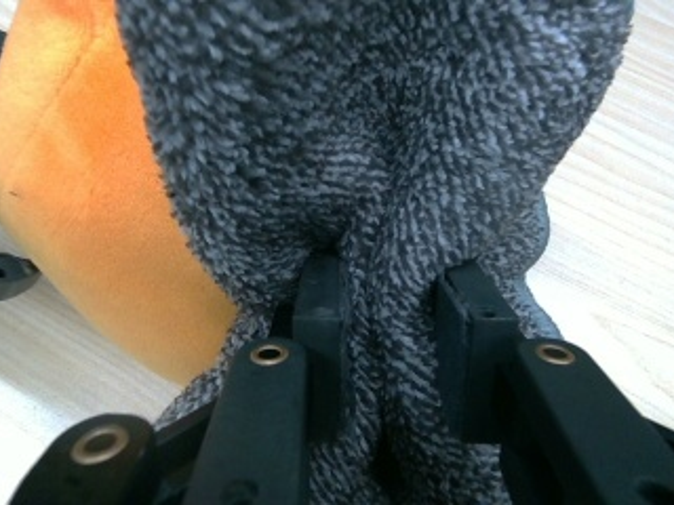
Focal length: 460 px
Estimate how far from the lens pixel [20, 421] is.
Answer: 16.8cm
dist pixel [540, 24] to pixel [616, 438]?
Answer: 6.0cm
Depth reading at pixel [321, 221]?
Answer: 8.6cm
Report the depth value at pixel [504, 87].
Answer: 7.3cm
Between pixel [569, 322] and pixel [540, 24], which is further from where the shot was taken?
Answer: pixel [569, 322]
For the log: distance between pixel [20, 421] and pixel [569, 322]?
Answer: 22.3cm
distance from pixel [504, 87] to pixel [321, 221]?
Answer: 3.9cm
